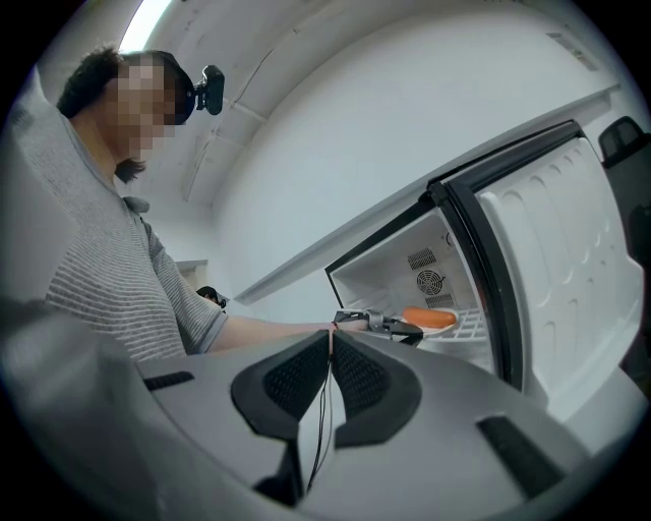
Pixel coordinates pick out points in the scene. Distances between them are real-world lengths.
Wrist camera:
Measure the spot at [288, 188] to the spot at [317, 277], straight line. 76 centimeters.
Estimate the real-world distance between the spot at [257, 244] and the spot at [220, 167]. 133 centimeters.
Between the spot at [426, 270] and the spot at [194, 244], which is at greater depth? The spot at [194, 244].
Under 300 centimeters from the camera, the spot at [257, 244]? Yes.
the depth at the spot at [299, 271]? 127 centimeters.
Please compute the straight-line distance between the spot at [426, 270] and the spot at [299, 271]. 100 centimeters.
